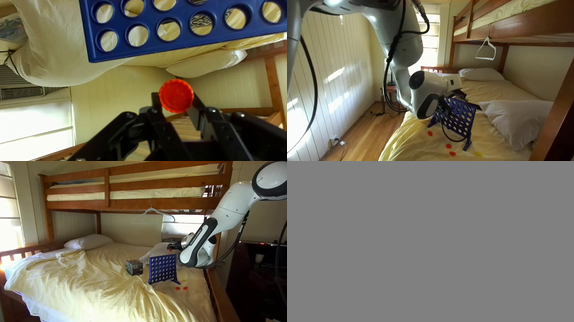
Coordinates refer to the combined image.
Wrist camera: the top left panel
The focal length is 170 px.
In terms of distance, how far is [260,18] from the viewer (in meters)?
0.16

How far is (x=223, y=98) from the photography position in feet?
5.94

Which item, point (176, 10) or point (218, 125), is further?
point (176, 10)

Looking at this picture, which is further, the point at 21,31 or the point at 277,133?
the point at 21,31

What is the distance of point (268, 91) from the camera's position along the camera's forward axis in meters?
1.48

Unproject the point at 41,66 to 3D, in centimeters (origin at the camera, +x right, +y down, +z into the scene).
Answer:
(-29.2, -4.2, 48.0)

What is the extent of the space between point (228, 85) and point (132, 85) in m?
1.01

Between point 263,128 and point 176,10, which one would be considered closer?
point 263,128

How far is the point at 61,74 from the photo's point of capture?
0.53m

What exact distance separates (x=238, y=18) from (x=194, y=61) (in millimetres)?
755

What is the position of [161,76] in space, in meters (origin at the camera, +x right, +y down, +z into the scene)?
(0.215, -0.052, 2.027)

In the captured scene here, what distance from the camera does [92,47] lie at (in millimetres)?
188

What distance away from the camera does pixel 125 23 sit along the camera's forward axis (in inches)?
7.17

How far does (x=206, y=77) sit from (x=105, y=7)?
1.68 metres

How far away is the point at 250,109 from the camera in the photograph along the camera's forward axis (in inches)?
63.19

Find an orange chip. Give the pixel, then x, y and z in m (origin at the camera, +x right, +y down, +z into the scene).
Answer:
(176, 96), at (0.030, 0.014, 0.149)

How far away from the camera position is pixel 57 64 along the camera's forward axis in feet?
1.58

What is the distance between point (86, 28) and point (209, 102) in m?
1.96
